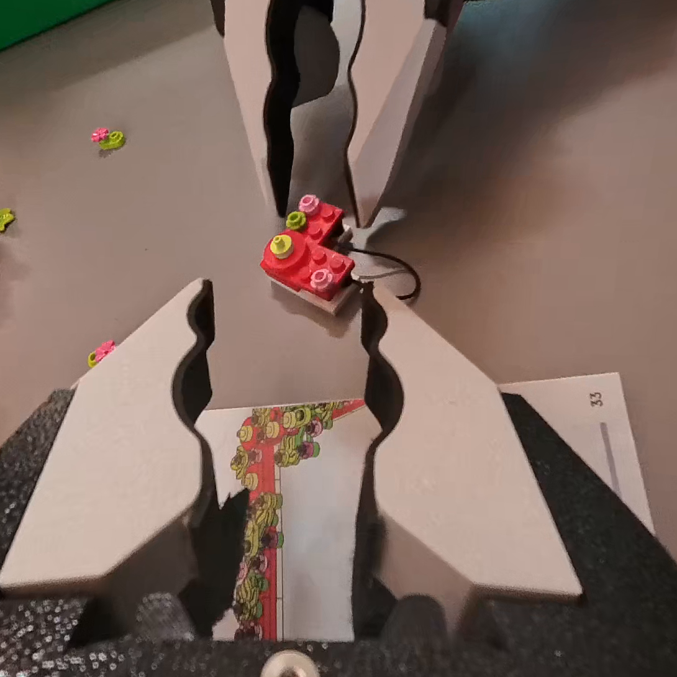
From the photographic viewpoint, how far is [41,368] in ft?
0.658

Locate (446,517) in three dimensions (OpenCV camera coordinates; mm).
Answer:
(15, 25, 73)

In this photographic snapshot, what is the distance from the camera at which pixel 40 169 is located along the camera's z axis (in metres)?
0.267

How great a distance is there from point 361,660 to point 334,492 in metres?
0.096

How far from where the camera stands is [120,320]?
0.201 m

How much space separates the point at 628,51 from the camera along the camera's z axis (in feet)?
0.632

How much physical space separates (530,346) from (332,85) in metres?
0.142

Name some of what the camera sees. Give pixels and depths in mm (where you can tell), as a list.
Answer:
- grey table (592,127): 183 mm
- open instruction booklet (560,424)

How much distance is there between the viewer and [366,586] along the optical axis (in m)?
0.133

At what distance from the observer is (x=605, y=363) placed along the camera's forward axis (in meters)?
0.147

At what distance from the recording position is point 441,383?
0.098m

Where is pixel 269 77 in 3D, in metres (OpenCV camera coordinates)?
(-0.025, -0.089, 0.168)

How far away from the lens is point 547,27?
0.209 metres

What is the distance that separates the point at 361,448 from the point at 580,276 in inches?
3.30
